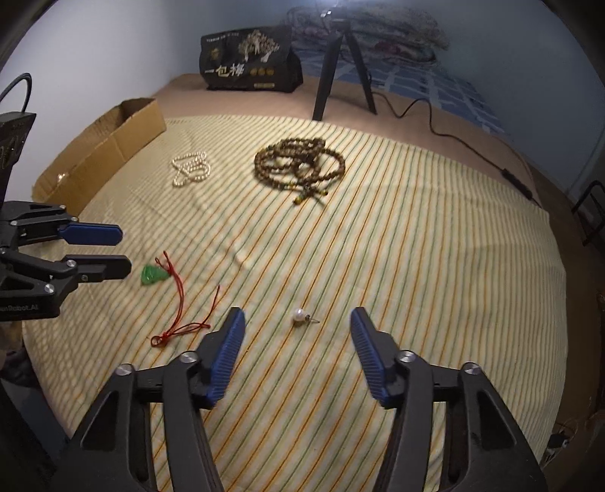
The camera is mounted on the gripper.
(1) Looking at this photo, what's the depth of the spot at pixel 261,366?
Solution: 13.4 centimeters
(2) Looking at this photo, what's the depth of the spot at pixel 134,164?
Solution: 26.3 centimeters
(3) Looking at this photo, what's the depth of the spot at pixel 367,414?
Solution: 11.4 centimeters
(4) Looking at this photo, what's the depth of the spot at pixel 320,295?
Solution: 16.0 centimeters
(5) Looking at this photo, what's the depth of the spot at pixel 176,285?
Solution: 16.5 centimeters
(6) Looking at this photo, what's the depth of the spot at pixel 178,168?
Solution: 24.2 centimeters
